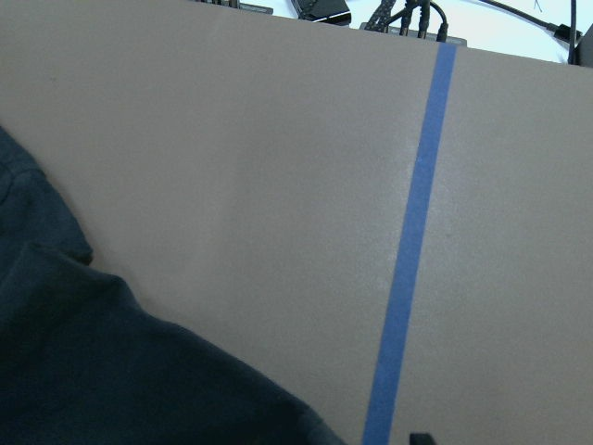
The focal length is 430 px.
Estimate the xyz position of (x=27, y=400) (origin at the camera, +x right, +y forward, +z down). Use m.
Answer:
(-0.108, 0.171, 0.072)

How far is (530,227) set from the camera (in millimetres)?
200

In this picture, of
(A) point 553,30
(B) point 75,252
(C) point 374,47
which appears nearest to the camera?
(B) point 75,252

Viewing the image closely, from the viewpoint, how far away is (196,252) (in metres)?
0.199

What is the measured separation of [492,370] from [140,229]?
0.167 meters

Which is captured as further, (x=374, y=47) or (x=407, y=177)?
(x=374, y=47)

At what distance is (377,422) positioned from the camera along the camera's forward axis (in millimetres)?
166

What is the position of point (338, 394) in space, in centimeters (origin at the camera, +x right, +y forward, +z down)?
(1.6, 17.1, 6.9)

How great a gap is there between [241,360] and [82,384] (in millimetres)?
65

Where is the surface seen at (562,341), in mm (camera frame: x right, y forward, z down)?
(110, 178, 50)

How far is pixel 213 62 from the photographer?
25.0 cm

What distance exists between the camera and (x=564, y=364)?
0.174m

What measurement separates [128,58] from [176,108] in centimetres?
5.0

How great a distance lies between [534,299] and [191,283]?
150mm

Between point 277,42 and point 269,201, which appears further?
point 277,42

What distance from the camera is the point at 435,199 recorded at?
20.8cm

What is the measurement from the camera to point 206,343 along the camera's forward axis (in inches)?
7.03

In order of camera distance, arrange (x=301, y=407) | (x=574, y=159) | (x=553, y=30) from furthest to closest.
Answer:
(x=553, y=30) → (x=574, y=159) → (x=301, y=407)

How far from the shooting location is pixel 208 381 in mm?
172

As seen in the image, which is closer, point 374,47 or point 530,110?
point 530,110

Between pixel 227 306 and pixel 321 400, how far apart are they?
0.055 m

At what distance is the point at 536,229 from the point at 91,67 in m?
0.256

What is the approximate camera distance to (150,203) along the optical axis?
21.1cm
